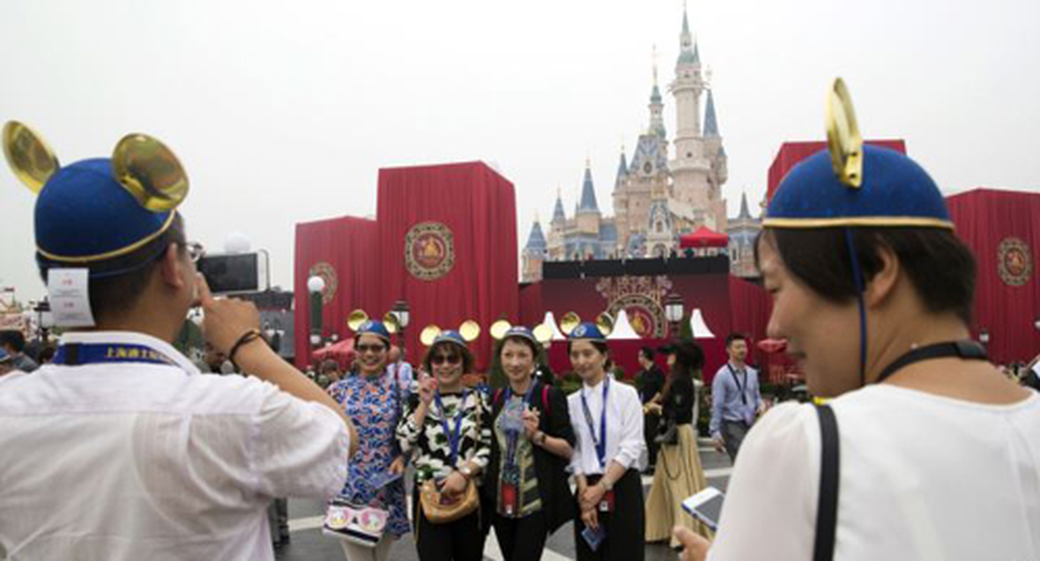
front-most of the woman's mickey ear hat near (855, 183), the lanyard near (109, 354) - The woman's mickey ear hat
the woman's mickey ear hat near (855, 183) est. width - 0.6ft
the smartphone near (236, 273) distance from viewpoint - 4.5ft
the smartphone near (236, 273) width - 0.2ft
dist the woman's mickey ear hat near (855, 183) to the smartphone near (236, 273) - 2.9ft
